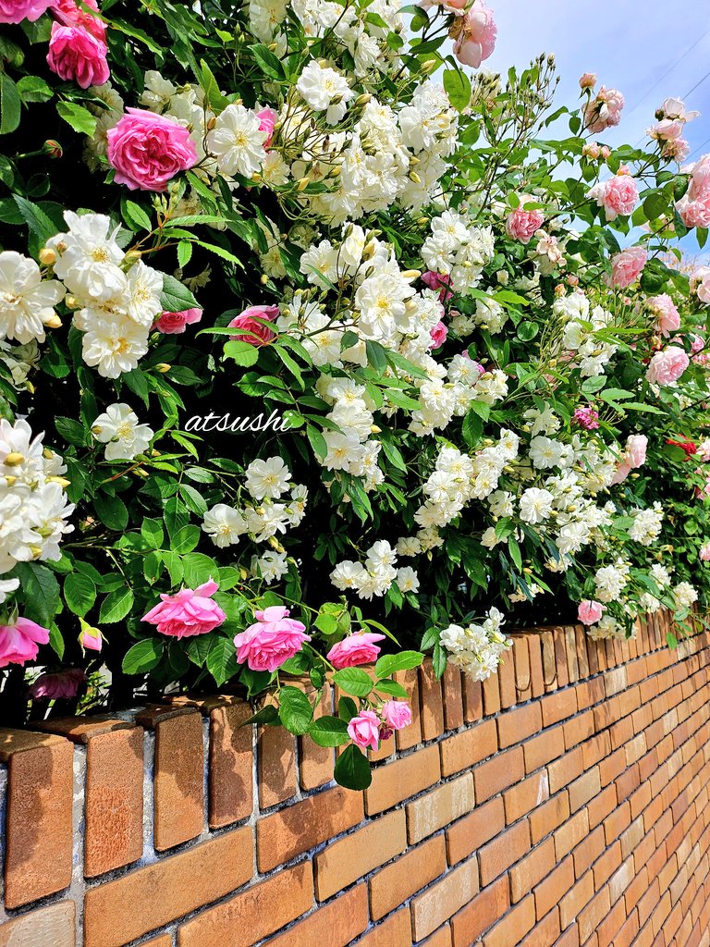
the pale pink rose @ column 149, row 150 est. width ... 82 millimetres
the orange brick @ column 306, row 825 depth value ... 1083 millimetres
